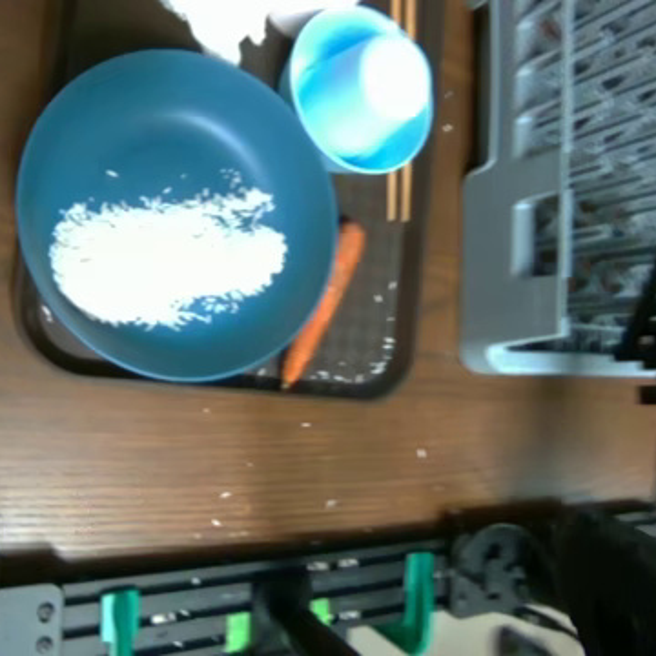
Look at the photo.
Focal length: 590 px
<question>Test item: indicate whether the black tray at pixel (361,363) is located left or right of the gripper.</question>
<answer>Right</answer>
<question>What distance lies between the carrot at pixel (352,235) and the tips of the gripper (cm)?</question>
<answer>35.4 cm</answer>
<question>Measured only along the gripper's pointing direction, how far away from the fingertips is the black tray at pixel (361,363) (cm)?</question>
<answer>33.1 cm</answer>
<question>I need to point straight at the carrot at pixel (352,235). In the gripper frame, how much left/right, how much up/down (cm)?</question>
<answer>5.6 cm right and 5.6 cm down</answer>
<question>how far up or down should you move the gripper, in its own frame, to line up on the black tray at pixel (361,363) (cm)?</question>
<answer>15.4 cm down</answer>
